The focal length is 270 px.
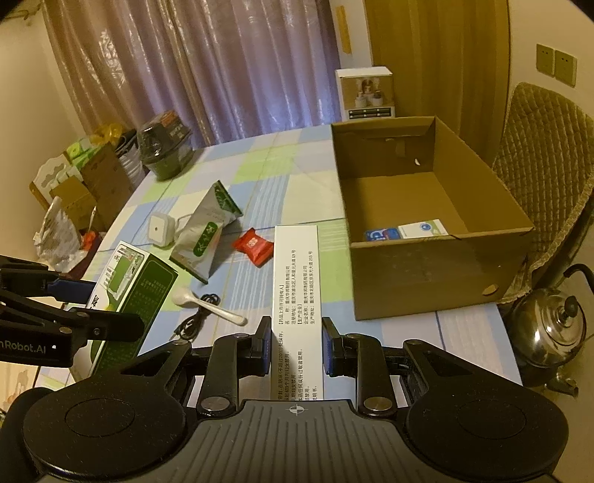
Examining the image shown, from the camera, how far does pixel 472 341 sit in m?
0.281

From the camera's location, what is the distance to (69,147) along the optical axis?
1139 mm

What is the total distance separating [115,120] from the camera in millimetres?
1486

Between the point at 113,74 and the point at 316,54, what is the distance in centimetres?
130.7

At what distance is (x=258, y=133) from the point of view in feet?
5.457

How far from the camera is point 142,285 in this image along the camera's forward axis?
0.545 ft

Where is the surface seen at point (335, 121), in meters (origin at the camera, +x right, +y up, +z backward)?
(0.249, 0.844, -1.573)

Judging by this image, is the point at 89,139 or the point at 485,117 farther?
the point at 89,139

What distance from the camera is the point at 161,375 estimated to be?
65 millimetres

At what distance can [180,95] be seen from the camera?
1364mm

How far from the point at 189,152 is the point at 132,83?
1172 mm

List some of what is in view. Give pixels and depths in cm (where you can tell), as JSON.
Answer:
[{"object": "padded chair", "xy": [542, 167]}, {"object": "steel kettle", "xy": [550, 334]}, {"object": "open cardboard box", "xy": [427, 275], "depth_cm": 27.2}, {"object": "green box", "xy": [137, 294], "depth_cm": 16.4}]

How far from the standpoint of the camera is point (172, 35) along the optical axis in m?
1.074

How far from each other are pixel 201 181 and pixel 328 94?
1.163 metres

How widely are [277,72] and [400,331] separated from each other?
1.577 metres

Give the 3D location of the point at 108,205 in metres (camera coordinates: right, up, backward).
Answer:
(-0.985, 0.276, -1.209)

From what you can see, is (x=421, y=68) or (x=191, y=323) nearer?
(x=191, y=323)

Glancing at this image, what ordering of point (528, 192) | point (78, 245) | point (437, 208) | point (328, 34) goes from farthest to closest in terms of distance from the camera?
point (328, 34) > point (78, 245) > point (528, 192) > point (437, 208)
